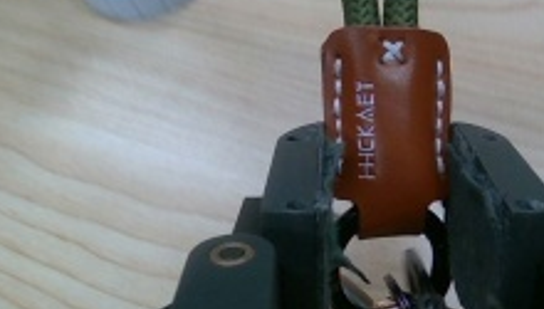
The camera is separated from the keychain at (386,110) by three inches.
Seen from the camera, of the surface at (226,65) and the surface at (426,142) the further one is the surface at (226,65).
The surface at (95,270) has a depth from the camera of seven inches.
Of the surface at (394,198) and the surface at (493,97), the one farther from the camera is the surface at (493,97).
The surface at (307,305) lies at roughly three inches from the camera.
Taking depth into account, the surface at (288,231) and the keychain at (386,110) are one inch apart.
The surface at (288,231) appears at a camera distance of three inches.
